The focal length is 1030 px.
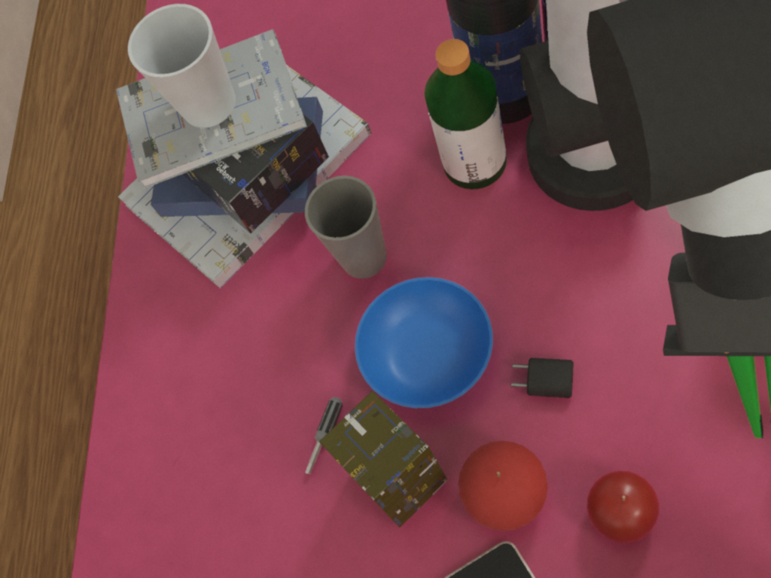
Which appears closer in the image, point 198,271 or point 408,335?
point 408,335

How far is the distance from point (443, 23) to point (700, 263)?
0.676m

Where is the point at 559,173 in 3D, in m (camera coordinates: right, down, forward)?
(0.174, -0.116, 1.030)

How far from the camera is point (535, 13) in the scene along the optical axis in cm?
97.7

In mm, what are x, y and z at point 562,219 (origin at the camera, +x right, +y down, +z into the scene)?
(181, -71, 1048)

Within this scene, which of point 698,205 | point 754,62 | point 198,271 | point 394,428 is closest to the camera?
point 754,62

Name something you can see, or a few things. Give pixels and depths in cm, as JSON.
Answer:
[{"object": "bowl", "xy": [424, 342], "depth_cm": 101.8}, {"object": "cup", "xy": [344, 217], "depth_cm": 104.1}]

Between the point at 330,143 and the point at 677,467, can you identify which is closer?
the point at 677,467

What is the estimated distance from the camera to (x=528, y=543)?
36.47 inches

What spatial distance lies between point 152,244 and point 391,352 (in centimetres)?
30.5

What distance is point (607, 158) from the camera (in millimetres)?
1003

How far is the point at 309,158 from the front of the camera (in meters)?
1.043

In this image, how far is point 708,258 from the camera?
56.3 cm

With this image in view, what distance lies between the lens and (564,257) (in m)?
1.031

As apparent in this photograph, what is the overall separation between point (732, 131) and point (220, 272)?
2.247 feet

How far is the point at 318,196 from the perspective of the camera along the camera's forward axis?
39.09 inches

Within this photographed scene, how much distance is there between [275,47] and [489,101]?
0.759ft

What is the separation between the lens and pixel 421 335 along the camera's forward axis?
3.353ft
